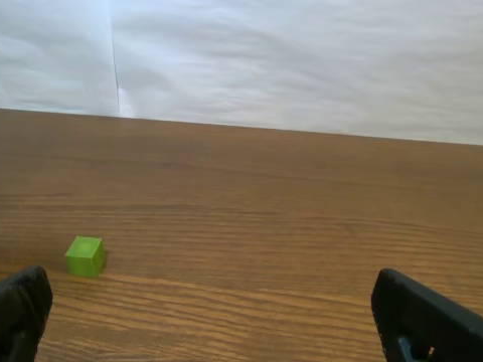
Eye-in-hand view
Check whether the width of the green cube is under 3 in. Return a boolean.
True
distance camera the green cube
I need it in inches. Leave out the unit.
11.9
